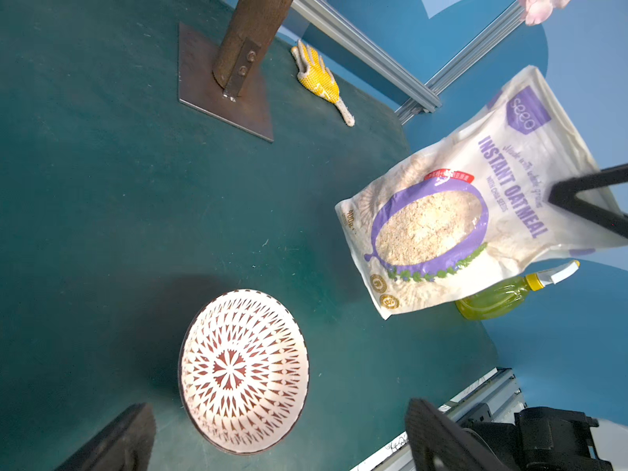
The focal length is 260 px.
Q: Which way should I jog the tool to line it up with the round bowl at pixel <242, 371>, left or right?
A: left
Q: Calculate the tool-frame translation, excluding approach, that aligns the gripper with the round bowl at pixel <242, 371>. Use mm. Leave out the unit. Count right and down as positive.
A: [-35, 111]
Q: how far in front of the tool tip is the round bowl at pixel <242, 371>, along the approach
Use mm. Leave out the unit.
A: 108
